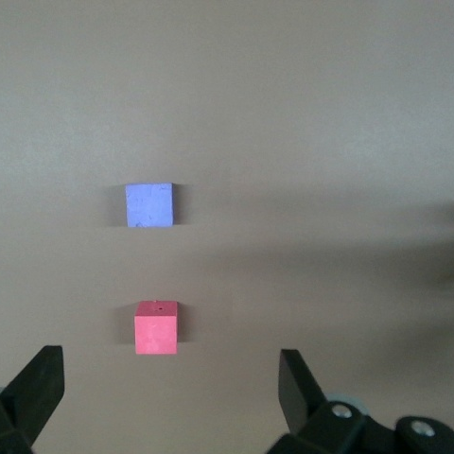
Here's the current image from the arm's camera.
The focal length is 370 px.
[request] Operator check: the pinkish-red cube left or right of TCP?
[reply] Left.
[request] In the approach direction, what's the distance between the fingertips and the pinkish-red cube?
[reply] 35.3 cm.
